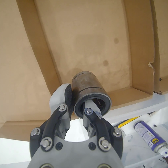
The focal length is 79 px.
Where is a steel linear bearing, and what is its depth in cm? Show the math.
Position in the image: (87, 87)
Opposite edges: (72, 97), (105, 91)
Apparent span = sqrt((105 - 72)**2 + (97 - 91)**2) = 34 px
True span ~ 5.1 cm
Depth = focal length * true span / apparent span = 79 * 5.1 / 34 = 11.8 cm
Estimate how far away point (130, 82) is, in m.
0.224
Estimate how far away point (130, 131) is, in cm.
28.0
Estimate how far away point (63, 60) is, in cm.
20.4
